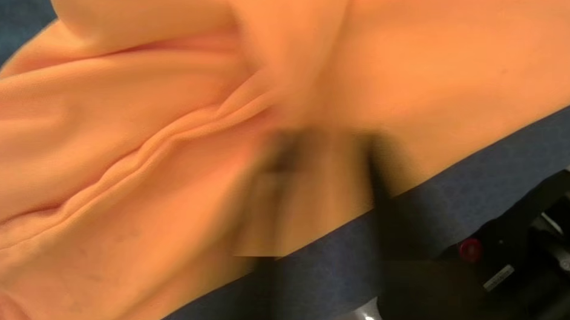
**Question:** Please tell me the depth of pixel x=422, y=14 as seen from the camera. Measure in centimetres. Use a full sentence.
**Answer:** Relative to the camera, pixel x=422, y=14 sits at a depth of 15.4cm.

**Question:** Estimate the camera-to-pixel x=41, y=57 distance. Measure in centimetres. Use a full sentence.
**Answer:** From where the picture was taken, pixel x=41, y=57 is about 15.9cm away.

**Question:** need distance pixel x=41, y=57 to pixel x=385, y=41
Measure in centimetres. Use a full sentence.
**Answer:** The actual distance between pixel x=41, y=57 and pixel x=385, y=41 is close to 13.9cm.

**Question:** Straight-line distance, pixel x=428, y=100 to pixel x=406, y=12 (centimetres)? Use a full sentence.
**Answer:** Measured in 3D, the distance from pixel x=428, y=100 to pixel x=406, y=12 is 3.6cm.

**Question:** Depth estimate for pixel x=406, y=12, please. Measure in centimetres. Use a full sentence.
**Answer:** The camera is separated from pixel x=406, y=12 by 15.4cm.

